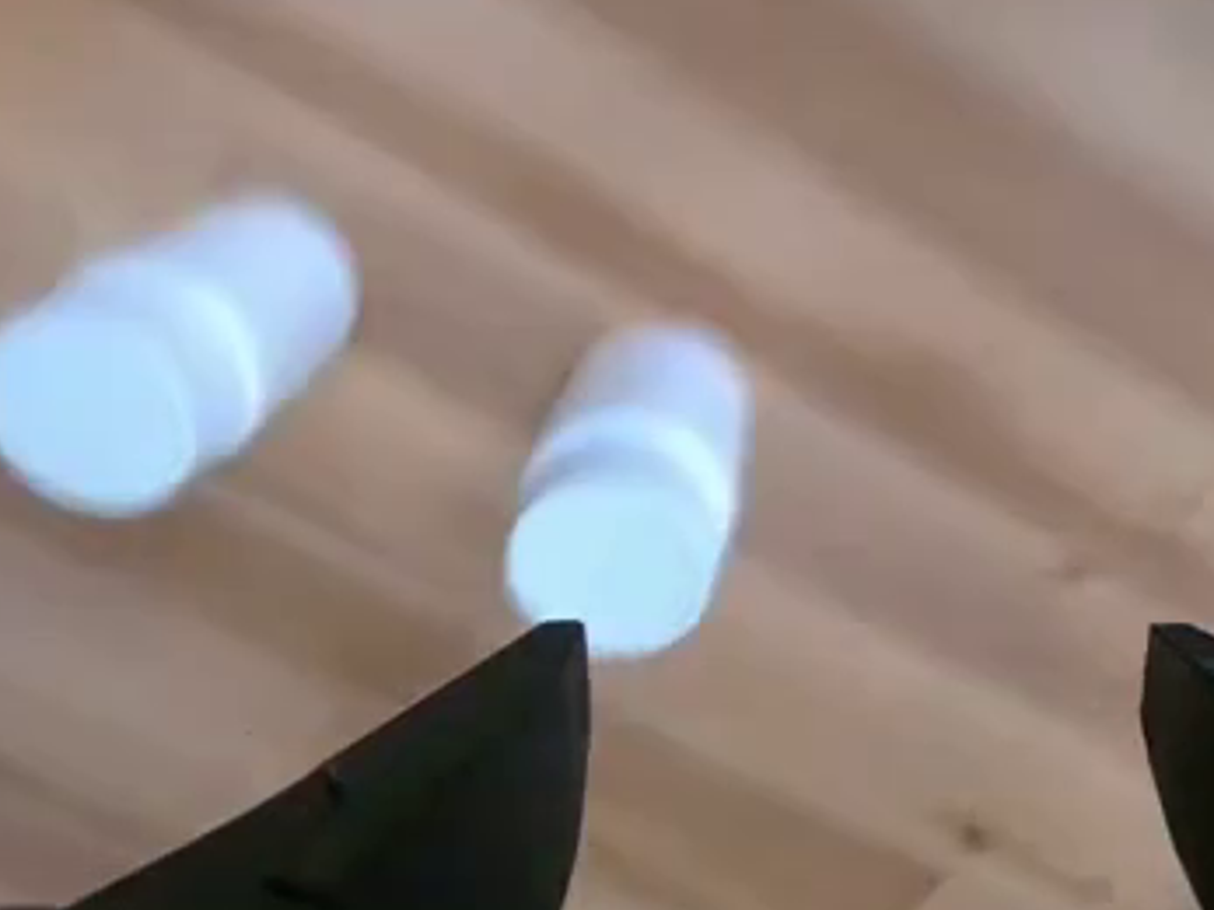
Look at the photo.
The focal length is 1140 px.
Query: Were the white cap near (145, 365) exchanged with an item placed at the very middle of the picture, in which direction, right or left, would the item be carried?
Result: Left.
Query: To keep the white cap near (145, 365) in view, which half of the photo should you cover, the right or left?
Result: Right.
